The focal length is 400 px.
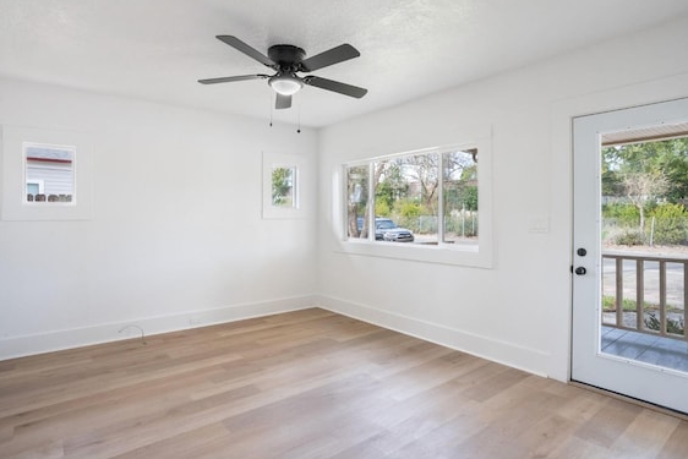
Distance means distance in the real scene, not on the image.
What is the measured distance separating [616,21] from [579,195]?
47.4 inches

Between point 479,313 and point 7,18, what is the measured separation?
426 cm

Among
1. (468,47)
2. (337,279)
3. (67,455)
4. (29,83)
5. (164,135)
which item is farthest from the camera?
(337,279)

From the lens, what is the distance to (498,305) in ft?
12.1

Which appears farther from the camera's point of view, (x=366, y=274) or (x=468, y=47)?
(x=366, y=274)

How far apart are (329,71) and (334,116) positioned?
1.65 m

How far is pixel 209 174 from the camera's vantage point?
4872 millimetres

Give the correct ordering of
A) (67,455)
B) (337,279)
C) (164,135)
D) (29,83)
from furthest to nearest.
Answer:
(337,279) > (164,135) > (29,83) > (67,455)

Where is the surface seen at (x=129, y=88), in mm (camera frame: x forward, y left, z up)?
(3928, 2127, 1396)

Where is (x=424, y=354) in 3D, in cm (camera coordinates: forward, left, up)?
(387, -76, -119)

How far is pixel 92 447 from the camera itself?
2.32m

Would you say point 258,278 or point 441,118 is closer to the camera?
point 441,118

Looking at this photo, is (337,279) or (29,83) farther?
(337,279)

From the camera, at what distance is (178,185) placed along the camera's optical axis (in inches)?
183

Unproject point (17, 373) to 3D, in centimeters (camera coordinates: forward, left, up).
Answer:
(337, 272, -120)

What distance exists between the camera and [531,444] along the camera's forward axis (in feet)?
7.75

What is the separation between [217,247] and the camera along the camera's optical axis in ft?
16.2

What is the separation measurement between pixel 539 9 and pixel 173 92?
3.35 metres

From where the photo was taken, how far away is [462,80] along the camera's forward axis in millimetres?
3717

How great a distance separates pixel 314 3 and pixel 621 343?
3.16 meters

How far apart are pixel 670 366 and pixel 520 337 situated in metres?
1.02

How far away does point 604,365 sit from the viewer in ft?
9.93

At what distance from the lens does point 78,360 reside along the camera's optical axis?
3.68 metres
